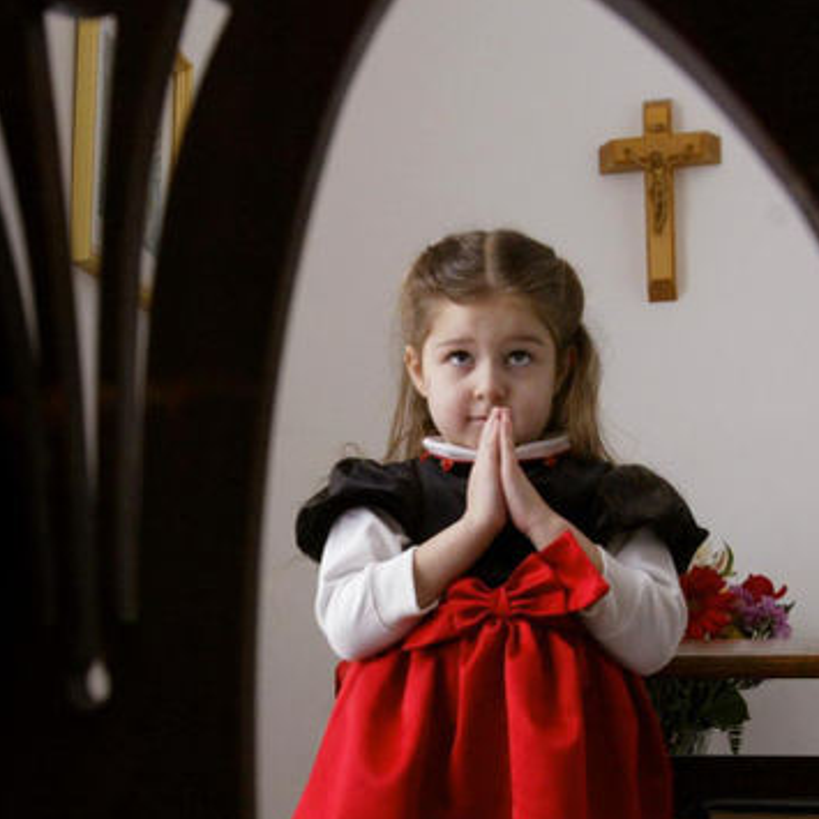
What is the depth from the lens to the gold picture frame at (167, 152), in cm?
188.0
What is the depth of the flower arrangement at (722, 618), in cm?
171.3
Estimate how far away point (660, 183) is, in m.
2.154
